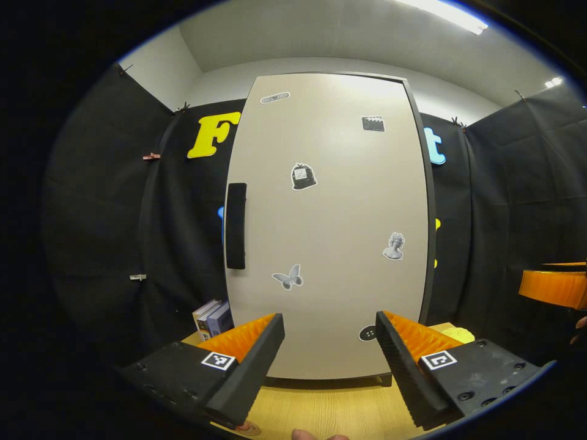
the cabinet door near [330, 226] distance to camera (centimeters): 33.1
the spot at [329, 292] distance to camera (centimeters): 32.2
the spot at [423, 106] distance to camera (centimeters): 83.2
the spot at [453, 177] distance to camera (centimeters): 81.9
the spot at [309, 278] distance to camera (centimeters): 32.7
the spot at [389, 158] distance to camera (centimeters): 32.7
